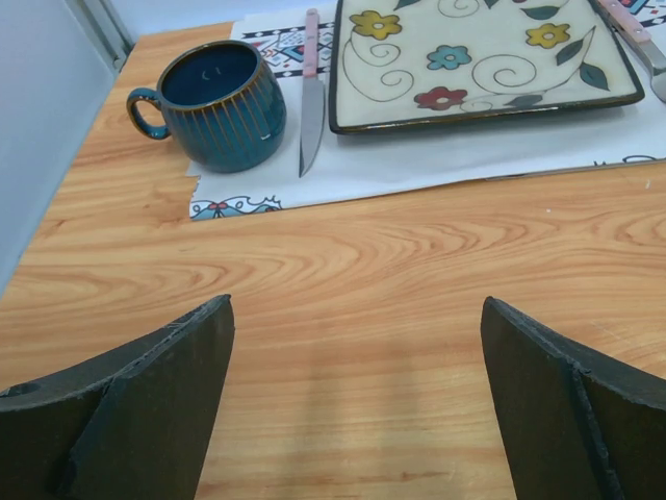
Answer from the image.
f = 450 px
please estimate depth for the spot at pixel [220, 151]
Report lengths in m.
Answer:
About 0.315 metres
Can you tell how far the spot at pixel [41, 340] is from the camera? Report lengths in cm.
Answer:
About 28.3 centimetres
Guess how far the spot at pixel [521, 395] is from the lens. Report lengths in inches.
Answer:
About 4.2 inches
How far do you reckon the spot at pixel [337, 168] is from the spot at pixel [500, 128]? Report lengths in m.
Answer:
About 0.117 metres
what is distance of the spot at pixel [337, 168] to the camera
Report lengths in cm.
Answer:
About 31.9 centimetres
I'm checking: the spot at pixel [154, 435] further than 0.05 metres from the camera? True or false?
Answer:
True
